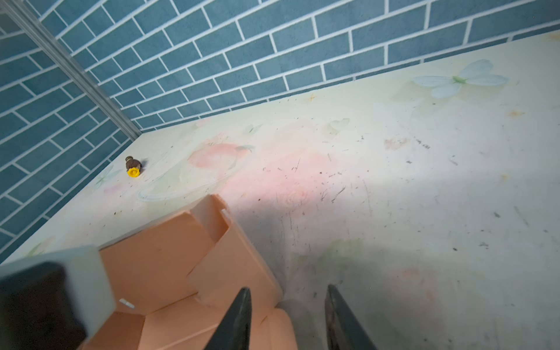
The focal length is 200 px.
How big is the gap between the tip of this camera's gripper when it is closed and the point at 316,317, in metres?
0.098

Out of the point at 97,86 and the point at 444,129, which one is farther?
the point at 97,86

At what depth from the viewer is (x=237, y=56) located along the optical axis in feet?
1.524

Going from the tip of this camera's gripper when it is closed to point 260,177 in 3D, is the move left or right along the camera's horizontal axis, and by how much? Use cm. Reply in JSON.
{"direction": "left", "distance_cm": 3.8}

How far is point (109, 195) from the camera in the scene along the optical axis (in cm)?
47.8

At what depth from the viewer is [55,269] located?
6.2 centimetres

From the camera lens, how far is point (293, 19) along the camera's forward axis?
15.23 inches

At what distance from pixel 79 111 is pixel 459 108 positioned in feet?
3.136

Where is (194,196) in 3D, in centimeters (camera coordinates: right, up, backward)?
(-15.9, -2.3, -34.8)

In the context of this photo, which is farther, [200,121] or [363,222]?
[200,121]

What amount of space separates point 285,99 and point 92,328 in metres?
0.489

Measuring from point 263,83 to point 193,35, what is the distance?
0.184m

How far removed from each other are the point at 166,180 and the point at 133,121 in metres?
0.471

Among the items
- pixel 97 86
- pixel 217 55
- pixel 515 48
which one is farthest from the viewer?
pixel 97 86

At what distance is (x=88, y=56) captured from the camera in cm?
57.1

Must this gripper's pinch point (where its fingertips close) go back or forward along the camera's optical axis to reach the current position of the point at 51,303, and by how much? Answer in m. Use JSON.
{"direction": "back", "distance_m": 0.036}

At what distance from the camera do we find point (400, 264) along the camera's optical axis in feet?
0.568

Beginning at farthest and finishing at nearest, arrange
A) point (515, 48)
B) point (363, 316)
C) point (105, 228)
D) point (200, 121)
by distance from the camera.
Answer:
1. point (200, 121)
2. point (105, 228)
3. point (515, 48)
4. point (363, 316)

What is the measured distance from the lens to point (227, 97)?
1.812 feet

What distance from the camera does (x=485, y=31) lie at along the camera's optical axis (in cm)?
33.6

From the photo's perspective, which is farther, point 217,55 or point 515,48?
point 217,55

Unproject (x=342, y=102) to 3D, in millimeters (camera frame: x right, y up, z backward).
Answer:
(113, 146, -383)

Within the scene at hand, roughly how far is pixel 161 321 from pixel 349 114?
0.383 meters

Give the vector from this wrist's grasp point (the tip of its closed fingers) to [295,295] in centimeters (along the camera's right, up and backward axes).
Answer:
(1.1, -4.8, -9.2)

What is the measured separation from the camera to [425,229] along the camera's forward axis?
0.606ft

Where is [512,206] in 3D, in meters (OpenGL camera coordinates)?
(0.200, -0.018, -0.173)

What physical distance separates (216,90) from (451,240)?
57.5cm
